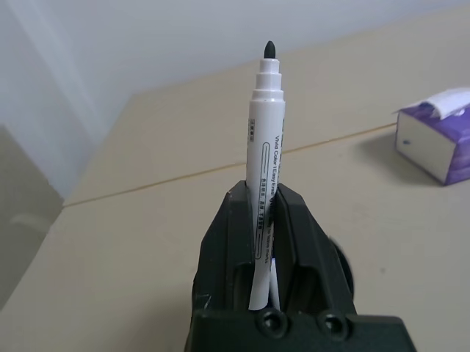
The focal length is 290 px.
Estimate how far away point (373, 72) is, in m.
0.624
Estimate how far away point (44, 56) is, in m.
0.893
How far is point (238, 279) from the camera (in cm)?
7.9
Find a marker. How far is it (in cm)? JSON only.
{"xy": [266, 103], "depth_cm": 10.7}
